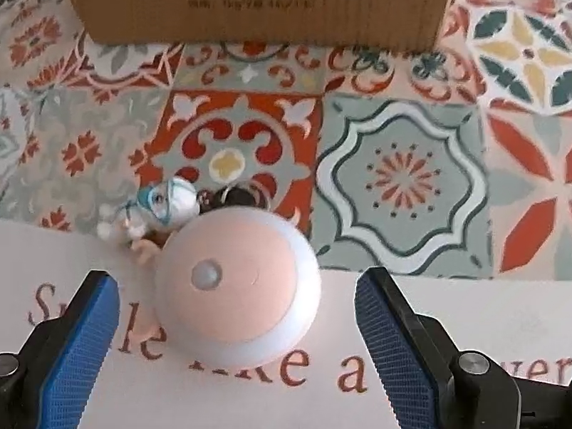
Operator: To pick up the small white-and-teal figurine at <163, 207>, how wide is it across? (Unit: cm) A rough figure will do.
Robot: I'd put it at 2 cm.
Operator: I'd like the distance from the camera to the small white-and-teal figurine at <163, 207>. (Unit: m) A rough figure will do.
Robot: 0.20 m.
